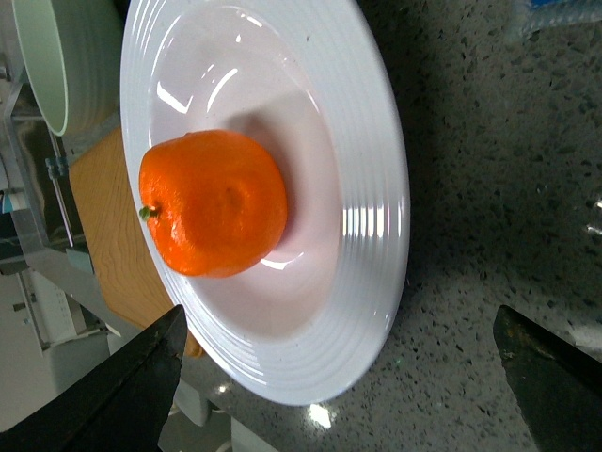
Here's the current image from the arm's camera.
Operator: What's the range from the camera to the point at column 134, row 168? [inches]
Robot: 10.0 inches
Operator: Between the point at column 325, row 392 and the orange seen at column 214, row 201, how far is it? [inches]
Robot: 3.6 inches
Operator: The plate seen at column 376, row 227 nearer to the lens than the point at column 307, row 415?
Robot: Yes
